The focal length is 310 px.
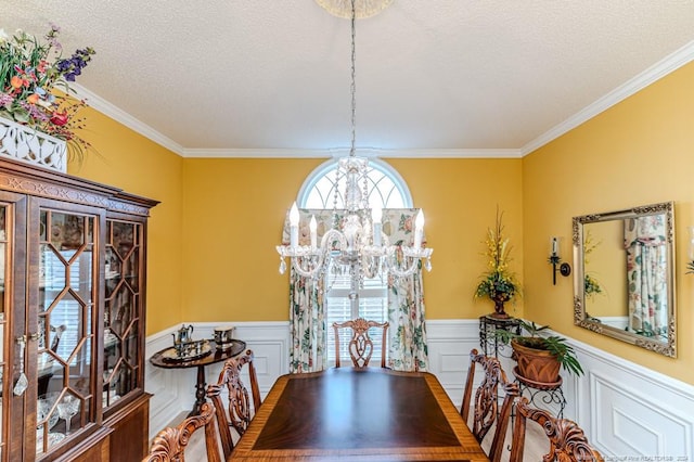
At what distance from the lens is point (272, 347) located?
338 cm

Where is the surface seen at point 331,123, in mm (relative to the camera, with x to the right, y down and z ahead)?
(-137, -942, 2719)

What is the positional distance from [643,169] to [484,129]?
1.20 m

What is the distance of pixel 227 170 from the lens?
346 centimetres

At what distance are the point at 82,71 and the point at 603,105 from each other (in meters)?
3.53

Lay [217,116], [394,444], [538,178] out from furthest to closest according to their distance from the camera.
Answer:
[538,178]
[217,116]
[394,444]

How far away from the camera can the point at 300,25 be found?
1535 millimetres

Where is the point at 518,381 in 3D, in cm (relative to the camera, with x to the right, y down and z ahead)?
(147, 128, 266)

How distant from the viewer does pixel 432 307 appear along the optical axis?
11.3 feet

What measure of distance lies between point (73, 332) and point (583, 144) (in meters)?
3.70

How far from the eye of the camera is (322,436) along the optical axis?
1483mm

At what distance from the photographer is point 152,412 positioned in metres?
2.81

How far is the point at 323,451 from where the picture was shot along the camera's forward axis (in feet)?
4.50

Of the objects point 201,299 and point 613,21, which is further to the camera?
point 201,299

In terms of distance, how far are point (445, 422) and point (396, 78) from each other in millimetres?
2017

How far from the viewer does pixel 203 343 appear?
9.44ft

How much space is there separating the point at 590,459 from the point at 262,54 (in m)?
2.21

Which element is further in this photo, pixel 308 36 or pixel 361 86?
pixel 361 86

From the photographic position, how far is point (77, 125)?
82.8 inches

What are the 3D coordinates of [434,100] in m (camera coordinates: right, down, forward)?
(0.65, -0.97, 2.30)

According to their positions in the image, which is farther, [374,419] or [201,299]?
[201,299]

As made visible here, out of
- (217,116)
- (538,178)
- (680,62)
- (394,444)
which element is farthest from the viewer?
(538,178)

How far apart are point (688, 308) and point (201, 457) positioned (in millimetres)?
3491
